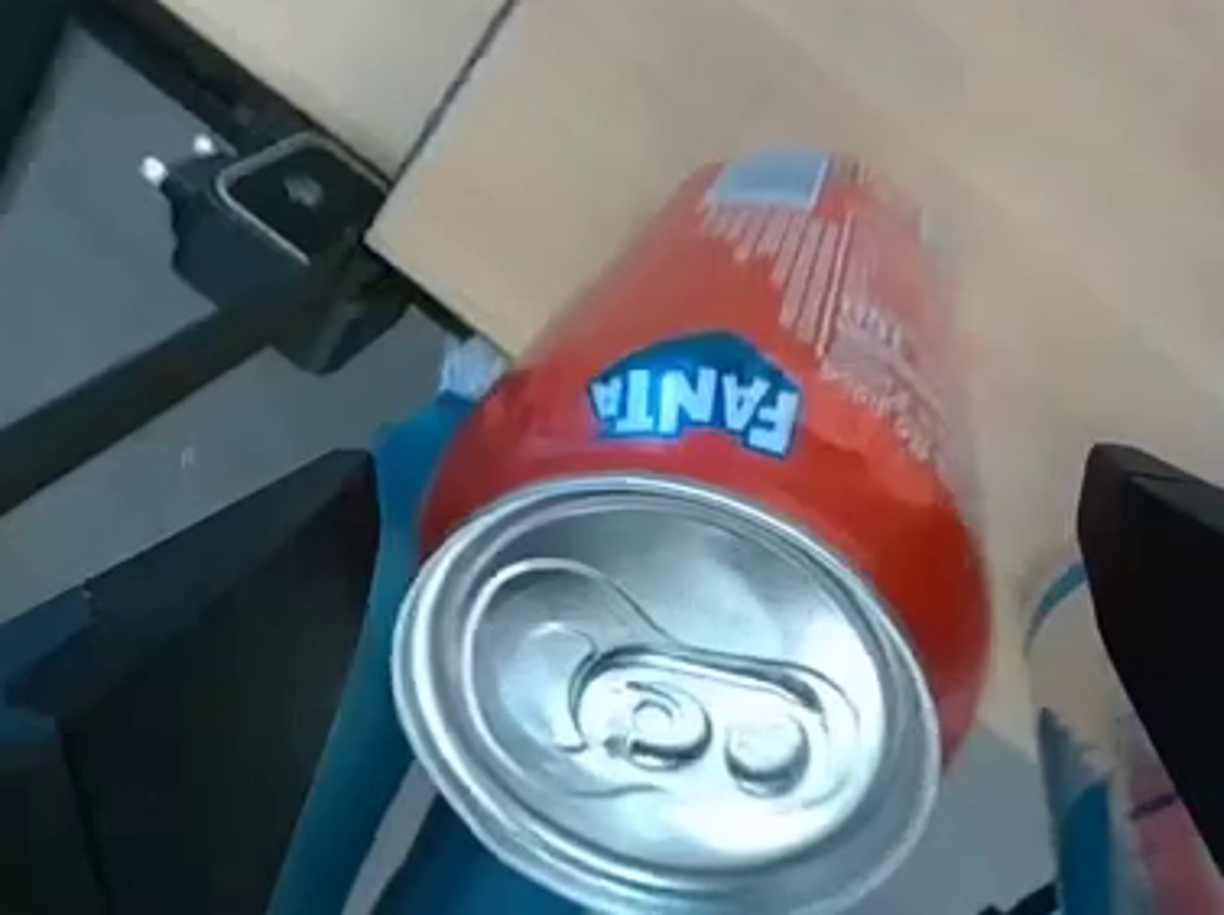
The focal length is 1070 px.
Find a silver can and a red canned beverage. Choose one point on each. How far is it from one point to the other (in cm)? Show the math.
Silver can: at (663, 699), depth ≈ 11.2 cm
Red canned beverage: at (693, 644), depth ≈ 11.0 cm
Offset across the image ≈ 0.7 cm
Depth offset = 11.2 − 11.0 = 0.2 cm
Straight-line distance = √(offset across the image² + depth offset²) = √(0.7² + 0.2²) = 0.7 cm
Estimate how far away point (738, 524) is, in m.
0.104
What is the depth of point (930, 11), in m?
0.191
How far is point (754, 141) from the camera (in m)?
0.207
